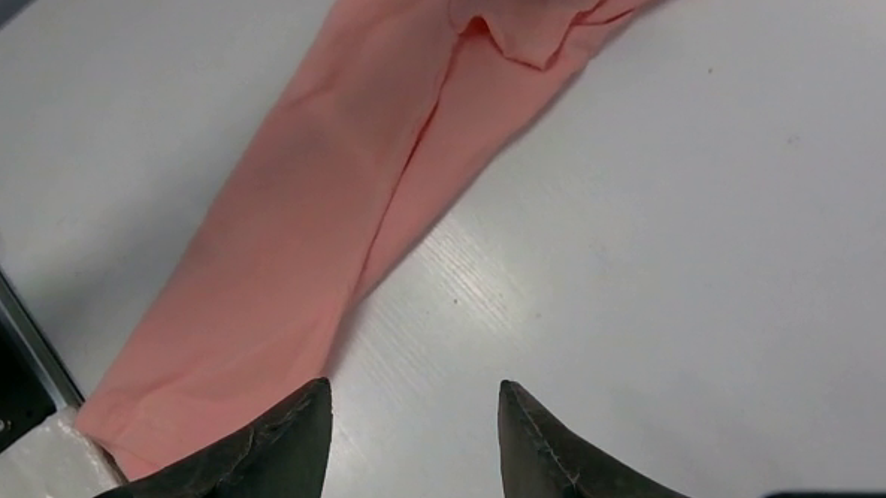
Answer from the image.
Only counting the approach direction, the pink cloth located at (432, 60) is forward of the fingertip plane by 40 cm.
